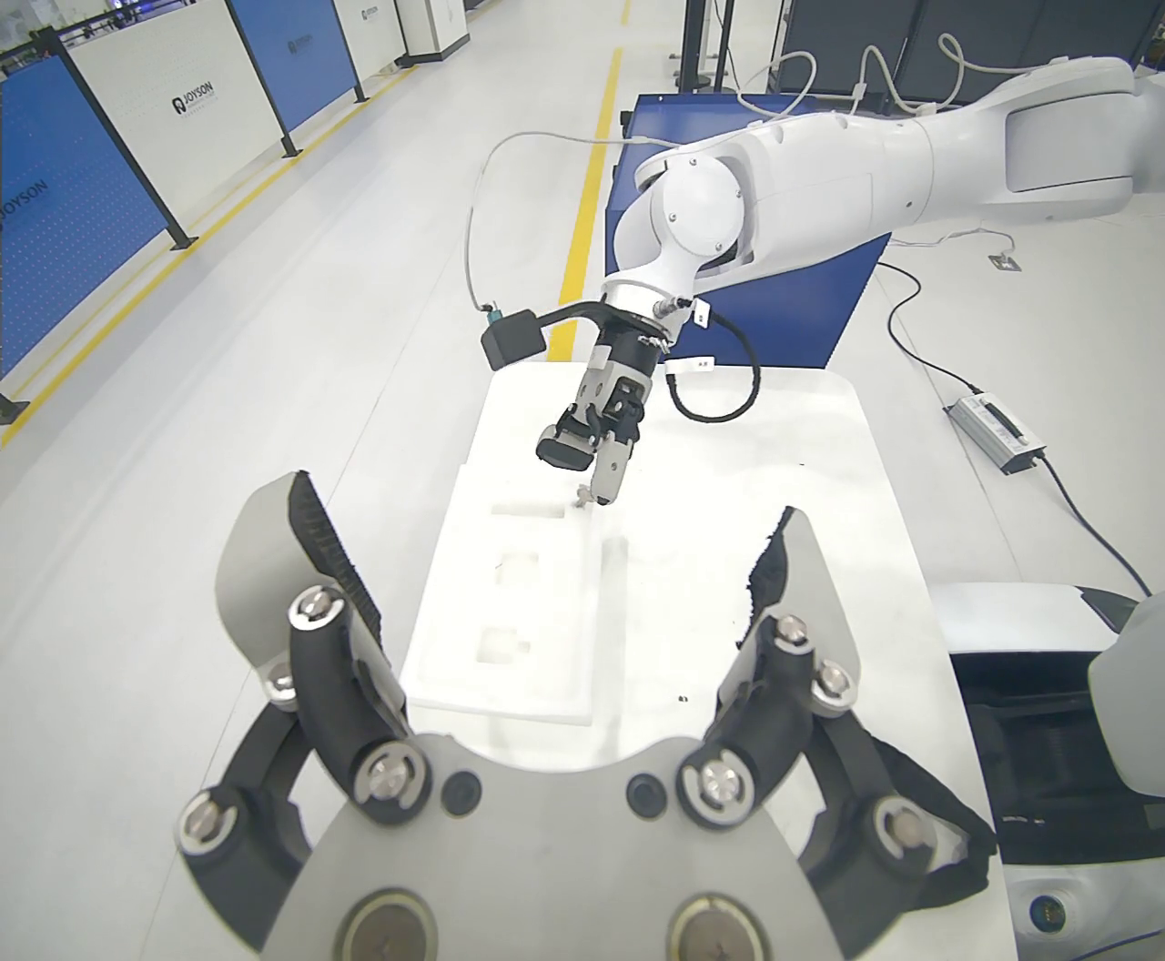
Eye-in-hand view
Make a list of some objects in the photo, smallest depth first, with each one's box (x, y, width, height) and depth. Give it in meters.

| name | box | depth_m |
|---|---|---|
| white foam tray | [401, 465, 200, 259] | 0.476 |
| blue partition panel | [605, 94, 283, 274] | 0.711 |
| silver power adapter | [945, 392, 101, 82] | 1.234 |
| white partition panel | [72, 0, 209, 218] | 2.436 |
| blue partition panel | [234, 0, 121, 130] | 3.261 |
| white partition panel | [335, 0, 71, 80] | 4.167 |

